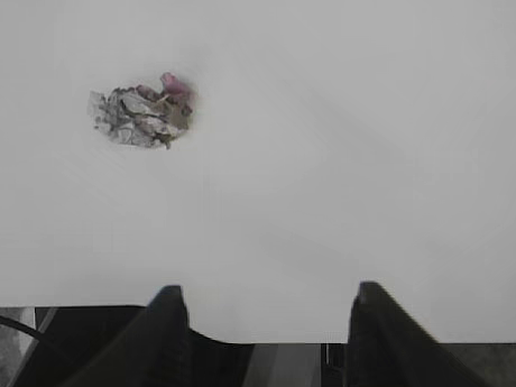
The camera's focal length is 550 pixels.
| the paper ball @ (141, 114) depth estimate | 30 centimeters. |
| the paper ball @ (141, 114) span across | 3 centimeters. |
